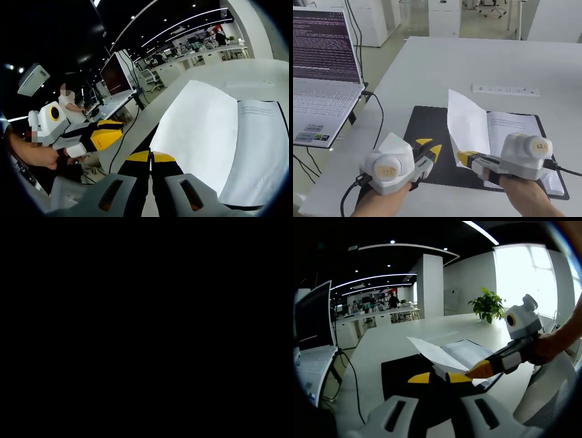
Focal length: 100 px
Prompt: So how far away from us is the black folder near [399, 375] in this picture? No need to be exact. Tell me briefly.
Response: Looks like 11 inches.

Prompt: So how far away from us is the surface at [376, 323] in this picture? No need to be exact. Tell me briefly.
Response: Estimated at 78 inches.

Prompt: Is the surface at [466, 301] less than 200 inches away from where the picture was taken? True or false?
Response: True

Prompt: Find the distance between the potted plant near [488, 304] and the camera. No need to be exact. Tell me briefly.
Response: Somewhere near 32 inches.

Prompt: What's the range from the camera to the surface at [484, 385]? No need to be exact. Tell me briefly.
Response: About 9 inches.

